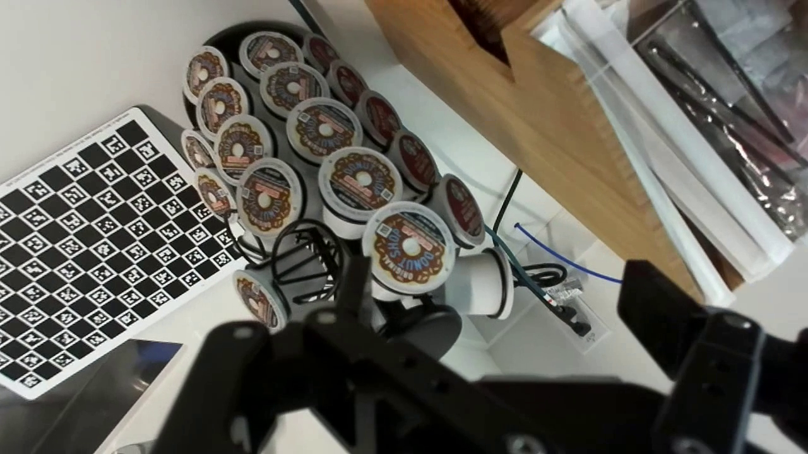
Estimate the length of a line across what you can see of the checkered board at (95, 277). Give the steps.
True span ≈ 20.4 cm
Edges: (28, 170), (132, 335)
Span in pixels = √((132 - 28)² + (335 - 170)²) = 195 px
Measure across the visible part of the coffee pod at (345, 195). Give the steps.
True span ≈ 5.4 cm
Edges: (323, 217), (385, 157)
Span in pixels = √((385 - 323)² + (217 - 157)²) = 86 px
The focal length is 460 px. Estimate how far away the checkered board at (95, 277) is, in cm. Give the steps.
Distance = focal length × true span / span in pixels = 460 × 20.4 / 195 = 48.1 cm
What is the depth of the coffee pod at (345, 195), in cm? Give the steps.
Distance = focal length × true span / span in pixels = 460 × 5.4 / 86 = 28.9 cm
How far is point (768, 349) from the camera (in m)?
0.113
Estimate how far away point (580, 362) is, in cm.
89.2
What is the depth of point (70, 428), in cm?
87.4
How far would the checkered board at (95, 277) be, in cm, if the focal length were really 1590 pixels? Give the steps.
Distance = focal length × true span / span in pixels = 1590 × 20.4 / 195 = 166.3 cm
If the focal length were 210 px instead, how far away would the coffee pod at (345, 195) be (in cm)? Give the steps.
Distance = focal length × true span / span in pixels = 210 × 5.4 / 86 = 13.2 cm
